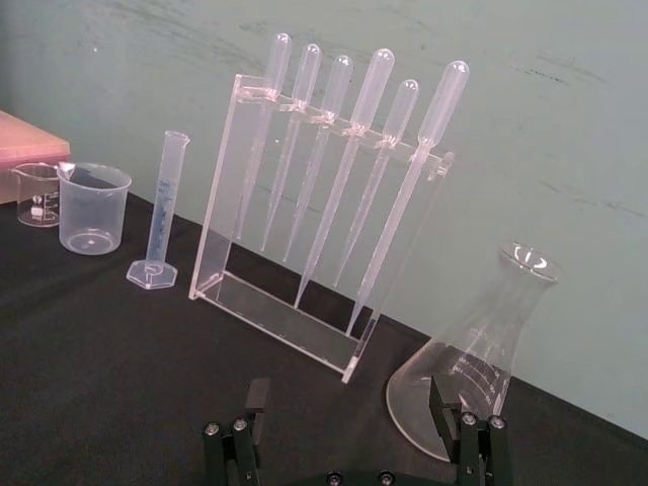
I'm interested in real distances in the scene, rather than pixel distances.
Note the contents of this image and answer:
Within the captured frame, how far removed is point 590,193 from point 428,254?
24.0 centimetres

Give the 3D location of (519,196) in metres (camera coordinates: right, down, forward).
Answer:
(0.279, -0.076, 0.576)

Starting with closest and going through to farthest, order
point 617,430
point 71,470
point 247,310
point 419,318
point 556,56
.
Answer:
point 71,470, point 247,310, point 617,430, point 556,56, point 419,318

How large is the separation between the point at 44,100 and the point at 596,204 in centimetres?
103.4

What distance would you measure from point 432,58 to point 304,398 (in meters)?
0.488

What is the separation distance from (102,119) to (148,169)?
13.5cm

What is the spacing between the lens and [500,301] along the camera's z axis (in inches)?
9.82

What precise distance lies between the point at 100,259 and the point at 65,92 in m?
0.641

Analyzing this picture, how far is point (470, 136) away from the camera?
57.2 centimetres

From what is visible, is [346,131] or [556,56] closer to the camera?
[346,131]

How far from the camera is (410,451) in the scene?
0.280 meters

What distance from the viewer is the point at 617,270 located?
22.26 inches

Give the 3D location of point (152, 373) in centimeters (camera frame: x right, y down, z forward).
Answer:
(-11.9, 8.4, 26.9)

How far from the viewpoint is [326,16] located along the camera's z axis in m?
0.584

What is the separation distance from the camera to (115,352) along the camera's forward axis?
27.4 centimetres

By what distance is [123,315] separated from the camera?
30.5 centimetres

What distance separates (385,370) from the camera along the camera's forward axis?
1.138 feet

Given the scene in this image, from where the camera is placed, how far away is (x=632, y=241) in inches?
21.54

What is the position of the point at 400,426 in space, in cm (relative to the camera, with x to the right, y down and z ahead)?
(5.3, 13.0, 29.2)

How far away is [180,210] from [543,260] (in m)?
0.700

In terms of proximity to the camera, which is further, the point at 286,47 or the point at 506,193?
the point at 506,193

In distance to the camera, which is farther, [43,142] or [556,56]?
[556,56]

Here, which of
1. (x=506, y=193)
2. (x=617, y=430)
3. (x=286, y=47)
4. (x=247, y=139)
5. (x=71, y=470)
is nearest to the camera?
(x=71, y=470)
